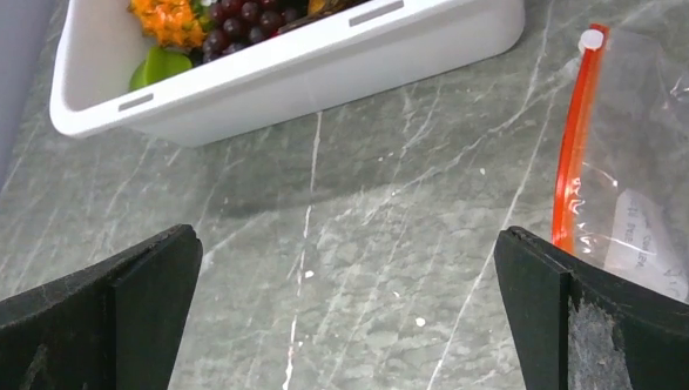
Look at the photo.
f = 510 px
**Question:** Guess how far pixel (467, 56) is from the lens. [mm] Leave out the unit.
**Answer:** 413

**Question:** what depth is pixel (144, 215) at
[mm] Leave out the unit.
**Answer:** 578

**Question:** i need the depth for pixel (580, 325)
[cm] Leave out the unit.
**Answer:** 9.0

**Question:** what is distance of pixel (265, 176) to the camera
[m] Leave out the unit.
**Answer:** 0.514

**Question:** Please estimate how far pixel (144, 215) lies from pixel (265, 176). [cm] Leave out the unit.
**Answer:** 16.3

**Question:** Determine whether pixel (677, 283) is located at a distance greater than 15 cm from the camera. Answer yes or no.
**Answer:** yes

